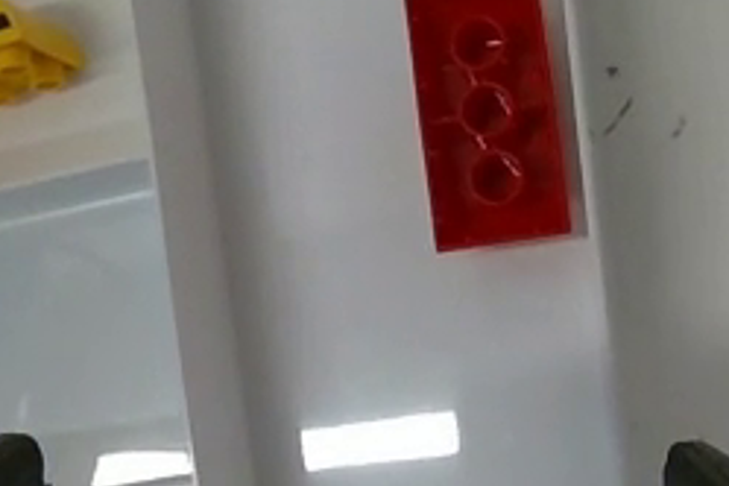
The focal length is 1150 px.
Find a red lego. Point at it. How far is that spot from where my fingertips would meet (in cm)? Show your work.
Where the fingertips would meet: at (346, 467), depth ≈ 14.9 cm
Red lego: at (478, 36), depth ≈ 26.7 cm
Ahead = object depth - fingertip depth = 26.7 - 14.9 = 11.8 cm
Right of the fingertips ≈ 2.6 cm
Down from the fingertips ≈ -8.5 cm
Straight-line distance = √(ahead² + right² + down²) = √(11.8² + 2.6² + (-8.5)²) = 14.8 cm
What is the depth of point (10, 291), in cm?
31.6
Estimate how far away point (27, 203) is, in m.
0.31
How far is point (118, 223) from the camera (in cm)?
30.9
